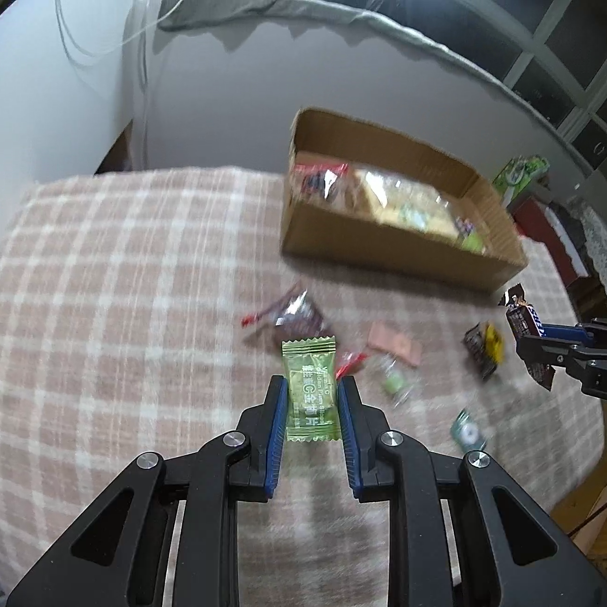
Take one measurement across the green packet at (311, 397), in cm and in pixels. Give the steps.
True size ≈ 4.6 cm
Edges: (308, 339), (314, 440)
Apparent size = sqrt((314 - 308)^2 + (440 - 339)^2) = 101 px
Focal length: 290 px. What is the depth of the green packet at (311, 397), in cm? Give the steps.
Distance = focal length * true size / apparent size = 290 * 4.6 / 101 = 13.2 cm
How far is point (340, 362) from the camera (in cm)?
20.8
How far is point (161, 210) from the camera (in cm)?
22.5
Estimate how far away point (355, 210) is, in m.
0.237
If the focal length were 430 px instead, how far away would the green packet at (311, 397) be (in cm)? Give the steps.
Distance = focal length * true size / apparent size = 430 * 4.6 / 101 = 19.6 cm
